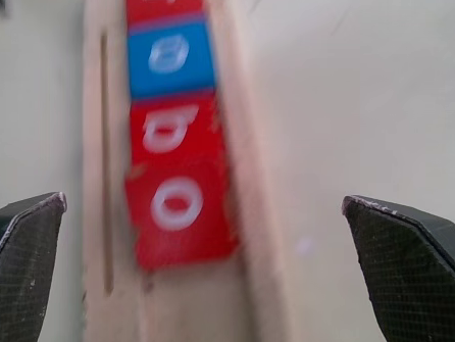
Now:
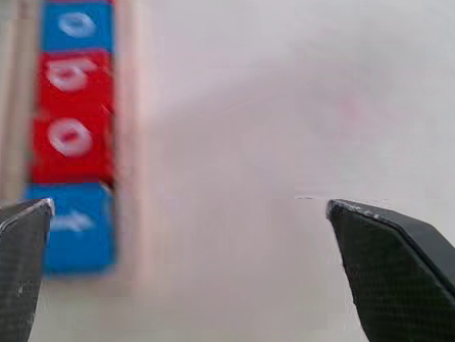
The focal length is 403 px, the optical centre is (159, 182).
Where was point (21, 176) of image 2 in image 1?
[126, 254]
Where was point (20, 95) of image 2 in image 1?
[113, 150]
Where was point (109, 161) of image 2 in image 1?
[232, 233]
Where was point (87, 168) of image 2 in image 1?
[205, 246]
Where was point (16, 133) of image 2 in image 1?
[113, 199]
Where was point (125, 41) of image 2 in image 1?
[230, 66]
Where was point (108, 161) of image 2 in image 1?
[231, 234]
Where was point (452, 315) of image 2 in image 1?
on the gripper
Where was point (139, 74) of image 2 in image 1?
[251, 106]
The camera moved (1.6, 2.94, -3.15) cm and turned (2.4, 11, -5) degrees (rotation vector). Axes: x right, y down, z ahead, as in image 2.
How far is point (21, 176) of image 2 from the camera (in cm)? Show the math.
Match in image 1: (126, 254)
Lens distortion: small
Corrected for the turn = (126, 254) rotated by (-2.4, -11, 5) degrees = (38, 268)
Parallax in y = 268 - 176 = 92 px
Pixels from centre = 268 - 182 = 86 px
Depth = (focal length · move down - pixels from centre · move ahead) / parallax = (403 · 2.94 - 86 · (-3.15)) / 92 = (1184.82 - (-270.9)) / 92 = 1455.72 / 92 = 15.8 cm
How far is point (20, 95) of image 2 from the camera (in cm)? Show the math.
Match in image 1: (113, 150)
Lens distortion: small
Corrected for the turn = (113, 150) rotated by (-2.4, -11, 5) degrees = (35, 159)
Parallax in y = 159 - 95 = 64 px
Pixels from centre = 159 - 182 = -23 px
Depth = (focal length · move down - pixels from centre · move ahead) / parallax = (403 · 2.94 - (-23) · (-3.15)) / 64 = (1184.82 - 72.45) / 64 = 1112.37 / 64 = 17.4 cm
